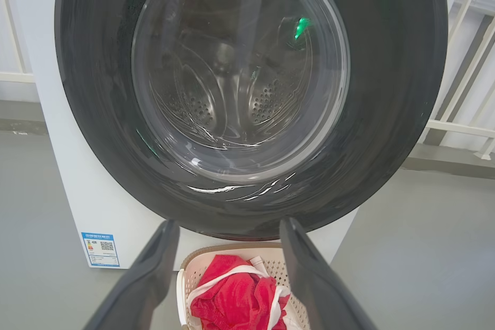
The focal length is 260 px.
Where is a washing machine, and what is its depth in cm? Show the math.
Location: (319, 94)
Endpoints: (49, 134), (419, 134)
Apparent size = 419 - 49 = 370 px
True size ≈ 59.4 cm
Depth = focal length × true size / apparent size = 260 × 59.4 / 370 = 41.7 cm
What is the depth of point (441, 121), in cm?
134.1
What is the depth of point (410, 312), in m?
0.658
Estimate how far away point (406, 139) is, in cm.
38.4
